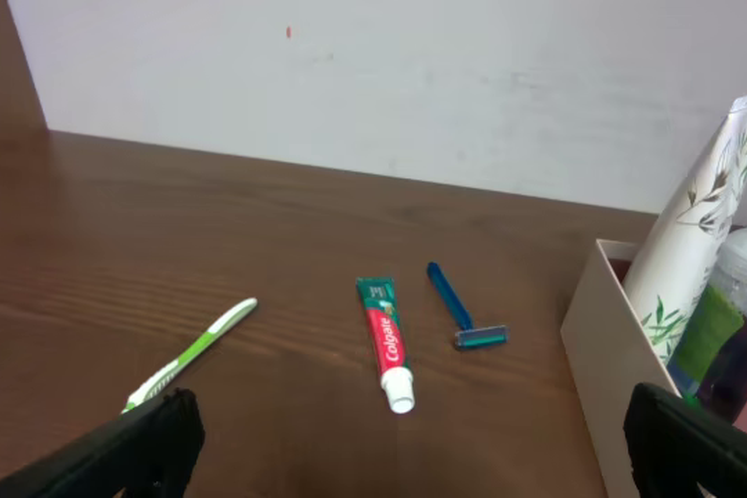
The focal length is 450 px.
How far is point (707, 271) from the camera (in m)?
0.26
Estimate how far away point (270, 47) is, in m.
0.55
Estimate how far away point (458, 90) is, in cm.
55.7
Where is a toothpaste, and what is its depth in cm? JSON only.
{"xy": [374, 288], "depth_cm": 38.6}
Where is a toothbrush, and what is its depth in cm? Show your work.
Position in the image: (161, 378)
Edge pixels: (122, 412), (254, 299)
Apparent span = √((254 − 122)² + (412 − 299)²) = 174 px
Actual span ≈ 11.7 cm
Distance from the camera = focal length × actual span ÷ apparent span = 450 × 11.7 ÷ 174 = 30.3 cm
